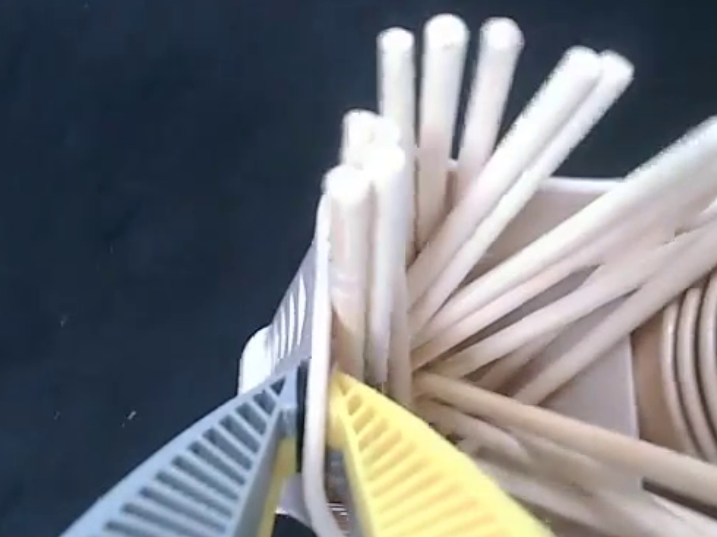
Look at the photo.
Tell me if the point at column 369, row 416 is beyond 9.3 centimetres from the camera.
Yes.
What distance is the point at column 338, row 47 from the camera at (cm)?
Around 31.3 centimetres.
Camera distance of the point at column 249, row 190 (cm)?
Around 29.8 centimetres.
From where this photo was taken, how far away is the point at column 212, row 135 (cm)?
Around 30.1 centimetres.
Length of the straight line joining the point at column 338, row 47 and the point at column 531, row 53 (cm)?
Around 9.2 centimetres.
The point at column 616, row 31: more than 52 centimetres from the lens or not?
No.
From this vantage point, how far off is the point at column 160, row 22 (cm)?
Around 30.6 centimetres.
